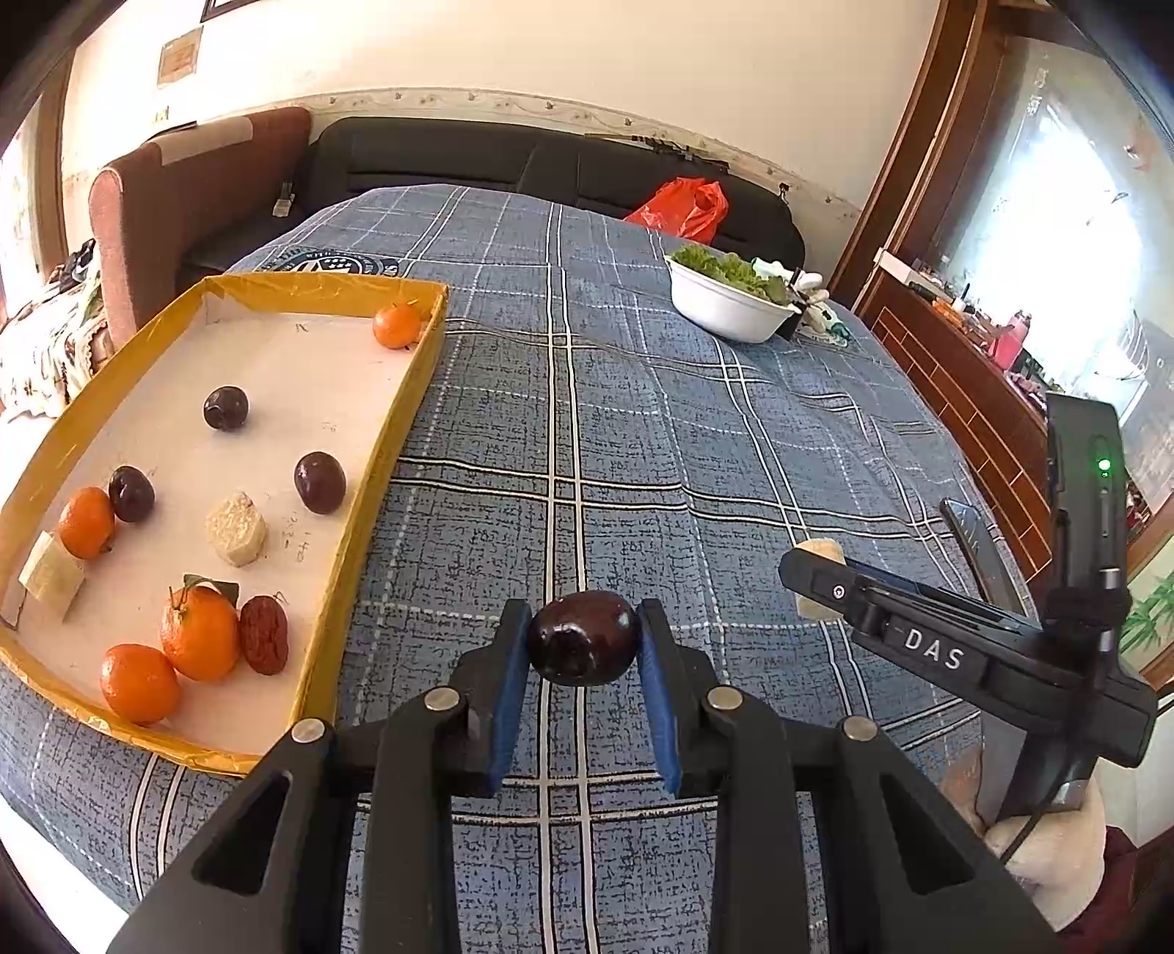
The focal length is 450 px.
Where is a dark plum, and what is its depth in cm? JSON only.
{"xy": [584, 643], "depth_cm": 10.7}
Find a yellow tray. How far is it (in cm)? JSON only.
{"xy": [367, 500], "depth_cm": 16.9}
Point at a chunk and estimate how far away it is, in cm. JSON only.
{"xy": [819, 547], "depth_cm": 18.4}
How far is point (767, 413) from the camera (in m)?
0.358
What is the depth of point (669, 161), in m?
1.264
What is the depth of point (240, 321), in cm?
26.9
